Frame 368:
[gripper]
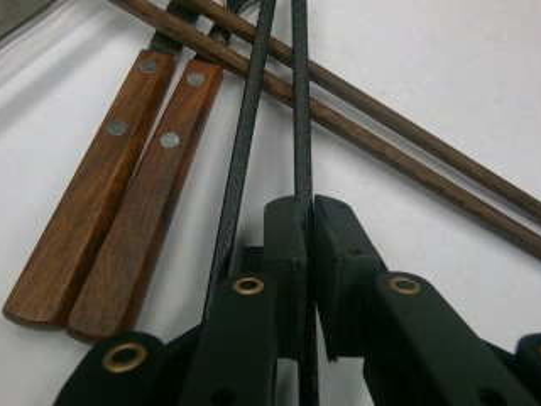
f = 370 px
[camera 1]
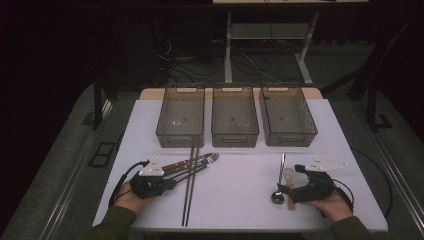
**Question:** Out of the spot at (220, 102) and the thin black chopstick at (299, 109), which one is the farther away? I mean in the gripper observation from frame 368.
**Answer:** the spot at (220, 102)

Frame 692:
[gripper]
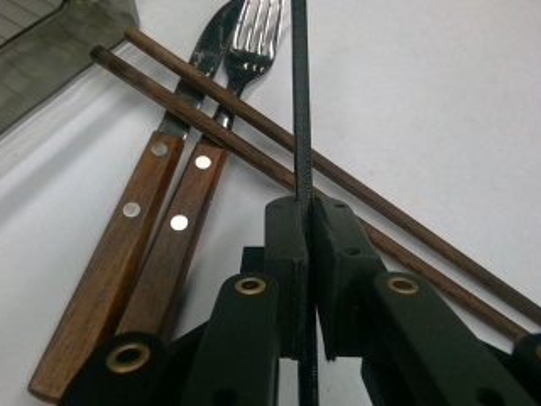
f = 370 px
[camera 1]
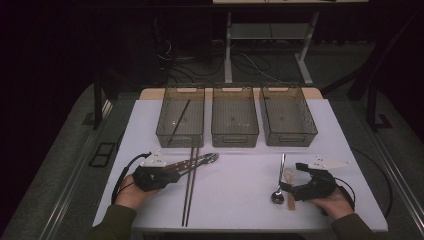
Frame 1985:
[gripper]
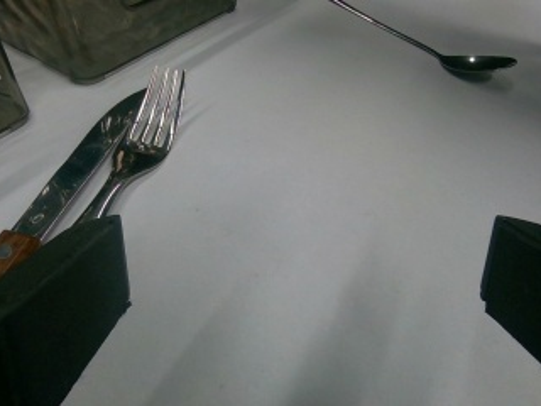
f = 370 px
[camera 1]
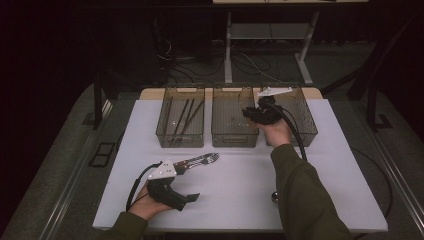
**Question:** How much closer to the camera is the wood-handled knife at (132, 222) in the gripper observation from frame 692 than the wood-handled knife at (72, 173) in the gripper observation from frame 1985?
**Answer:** 1.2 inches

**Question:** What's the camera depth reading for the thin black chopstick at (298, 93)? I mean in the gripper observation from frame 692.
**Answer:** about 4.4 inches

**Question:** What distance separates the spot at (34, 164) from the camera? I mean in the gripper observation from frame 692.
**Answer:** about 5.9 inches

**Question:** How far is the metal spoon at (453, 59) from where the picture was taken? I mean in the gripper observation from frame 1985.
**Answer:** about 10.7 inches

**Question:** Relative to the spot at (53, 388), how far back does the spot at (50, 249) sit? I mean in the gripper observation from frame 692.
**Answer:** about 1.2 inches

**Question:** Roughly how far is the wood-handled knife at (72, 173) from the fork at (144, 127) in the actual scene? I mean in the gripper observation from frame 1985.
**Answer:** about 1.7 inches

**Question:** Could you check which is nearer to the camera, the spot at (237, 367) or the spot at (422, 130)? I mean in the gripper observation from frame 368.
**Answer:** the spot at (237, 367)

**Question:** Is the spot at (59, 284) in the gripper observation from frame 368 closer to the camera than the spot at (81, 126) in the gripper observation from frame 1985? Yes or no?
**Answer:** yes

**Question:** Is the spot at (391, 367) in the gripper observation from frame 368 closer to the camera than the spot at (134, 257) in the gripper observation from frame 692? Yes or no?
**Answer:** yes

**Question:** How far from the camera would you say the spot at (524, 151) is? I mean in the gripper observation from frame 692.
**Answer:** about 6.9 inches

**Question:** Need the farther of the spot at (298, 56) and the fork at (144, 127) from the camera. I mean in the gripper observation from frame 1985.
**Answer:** the spot at (298, 56)

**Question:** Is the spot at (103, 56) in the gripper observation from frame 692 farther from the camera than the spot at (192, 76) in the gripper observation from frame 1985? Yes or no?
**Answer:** no

